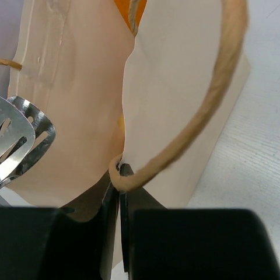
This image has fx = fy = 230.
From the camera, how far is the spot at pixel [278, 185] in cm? 35.7 cm
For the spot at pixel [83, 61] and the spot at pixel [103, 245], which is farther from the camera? The spot at pixel [83, 61]
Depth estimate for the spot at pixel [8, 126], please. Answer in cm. 17.1 cm
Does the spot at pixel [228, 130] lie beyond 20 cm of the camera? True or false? True
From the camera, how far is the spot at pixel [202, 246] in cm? 3.2 cm
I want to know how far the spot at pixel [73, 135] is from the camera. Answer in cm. 26.7 cm
